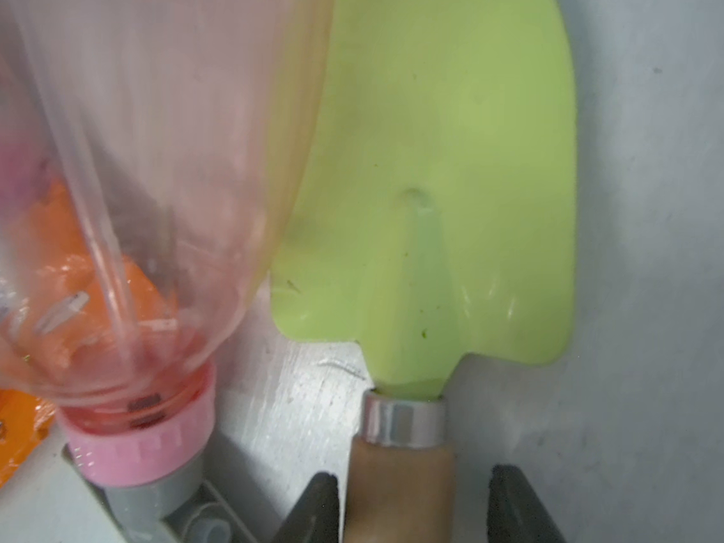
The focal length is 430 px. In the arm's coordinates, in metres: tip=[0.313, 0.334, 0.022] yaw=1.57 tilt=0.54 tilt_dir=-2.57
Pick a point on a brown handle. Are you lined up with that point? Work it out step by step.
Brown handle: pixel (400, 503)
Spot straight below the gripper: (383, 481)
Gap right in the picture ≈ 0.006 m
Gap up in the picture ≈ 0.001 m
Picture right, in the arm's axes = (cos(yaw), sin(yaw)) = (cos(1.57), sin(1.57)) = (0.001, 1.000)
Picture up, in the arm's axes = (-sin(yaw), cos(yaw)) = (-1.000, 0.001)
Move = gap right × picture right + gap up × picture up = 0.006 × (0.001, 1.000) + 0.001 × (-1.000, 0.001) = (-0.001, 0.006) m
Target = tip + move = (0.313, 0.334) + (-0.001, 0.006) = (0.312, 0.340) m
Distance to move = √((-0.001)² + 0.006²) = 0.006 m
Lined up (within 0.02 m)? 0.006 < 0.02, so yes
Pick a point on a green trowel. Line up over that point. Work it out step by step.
Green trowel: pixel (439, 105)
Spot straight below the gripper: (383, 481)
Gap right in the picture ≈ 0.012 m
Gap up in the picture ≈ 0.077 m
Picture right, in the arm's axes = (cos(yaw), sin(yaw)) = (cos(1.57), sin(1.57)) = (0.001, 1.000)
Picture up, in the arm's axes = (-sin(yaw), cos(yaw)) = (-1.000, 0.001)
Move = gap right × picture right + gap up × picture up = 0.012 × (0.001, 1.000) + 0.077 × (-1.000, 0.001) = (-0.077, 0.012) m
Target = tip + move = (0.313, 0.334) + (-0.077, 0.012) = (0.236, 0.346) m
Distance to move = √((-0.077)² + 0.012²) = 0.078 m
Lined up already (within 0.02 m)? 0.078 ≥ 0.02, so no
